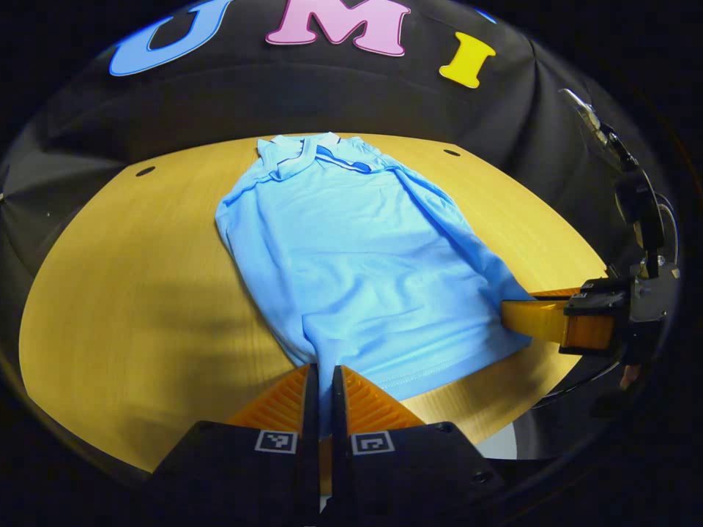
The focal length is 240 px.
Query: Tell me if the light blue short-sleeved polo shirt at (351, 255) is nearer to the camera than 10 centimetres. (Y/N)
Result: N
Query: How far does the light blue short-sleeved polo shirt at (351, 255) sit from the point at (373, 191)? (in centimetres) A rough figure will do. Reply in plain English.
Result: The point at (373, 191) and the light blue short-sleeved polo shirt at (351, 255) sit about 15 centimetres from each other.
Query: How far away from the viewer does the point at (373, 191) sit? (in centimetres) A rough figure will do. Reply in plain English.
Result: In this image, the depth of the point at (373, 191) is roughly 33 centimetres.
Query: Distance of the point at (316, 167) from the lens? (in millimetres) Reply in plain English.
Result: The point at (316, 167) lies at roughly 365 millimetres from the camera.
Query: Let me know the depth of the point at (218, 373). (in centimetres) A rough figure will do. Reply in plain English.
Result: The point at (218, 373) appears at a camera distance of 13 centimetres.
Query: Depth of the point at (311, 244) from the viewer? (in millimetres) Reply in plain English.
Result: Looking through the camera, the point at (311, 244) is about 231 millimetres away.
